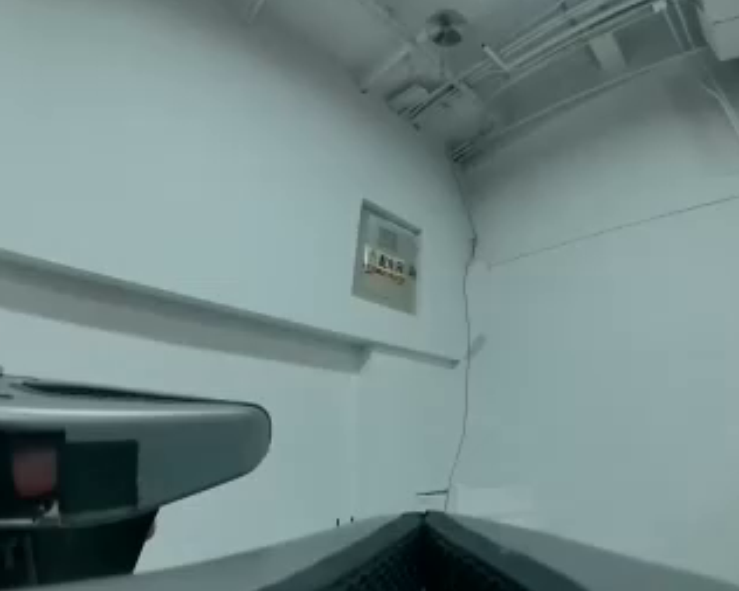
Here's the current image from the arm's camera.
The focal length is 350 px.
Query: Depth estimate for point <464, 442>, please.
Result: 1.91 m
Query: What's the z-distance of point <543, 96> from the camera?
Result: 2.01 m
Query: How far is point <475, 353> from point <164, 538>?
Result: 1.81 m
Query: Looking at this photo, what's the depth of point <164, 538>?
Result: 1.03 m
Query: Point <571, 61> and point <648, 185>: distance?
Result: 0.95 m
